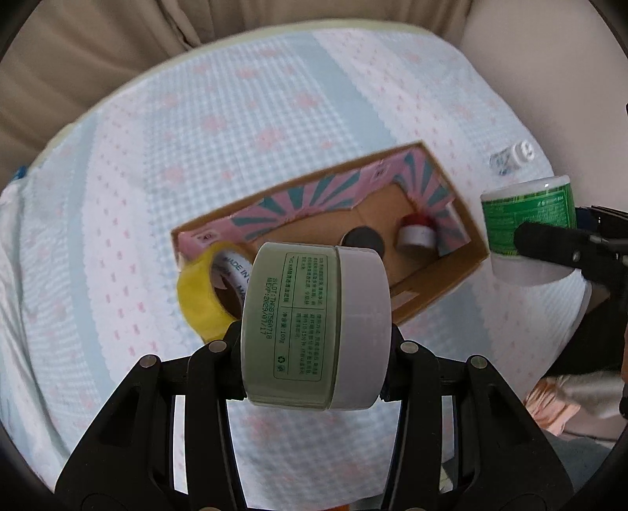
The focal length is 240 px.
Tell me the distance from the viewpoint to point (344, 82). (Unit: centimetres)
Approximately 39.5 centimetres.
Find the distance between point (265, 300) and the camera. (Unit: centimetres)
I'd say 7.7 centimetres.
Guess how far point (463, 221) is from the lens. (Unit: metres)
Roughly 0.248 metres from the viewpoint.
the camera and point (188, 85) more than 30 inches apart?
no
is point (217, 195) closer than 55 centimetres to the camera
yes
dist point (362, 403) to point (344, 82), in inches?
It's about 19.3 inches.
